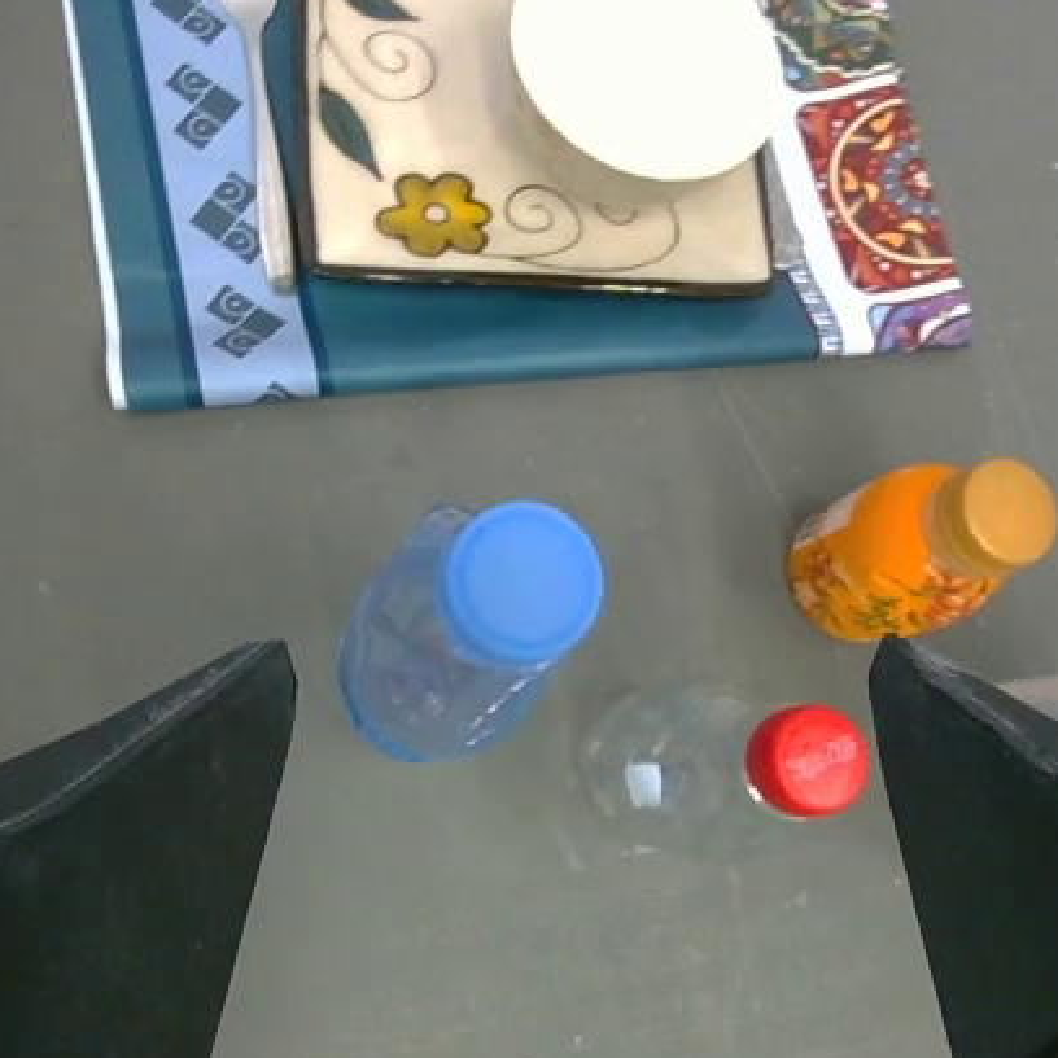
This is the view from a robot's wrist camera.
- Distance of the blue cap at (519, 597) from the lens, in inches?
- around 7.7 inches
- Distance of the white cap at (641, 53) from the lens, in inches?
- around 16.2 inches
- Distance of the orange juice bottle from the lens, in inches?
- around 14.8 inches
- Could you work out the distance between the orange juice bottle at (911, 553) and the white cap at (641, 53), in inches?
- around 9.0 inches
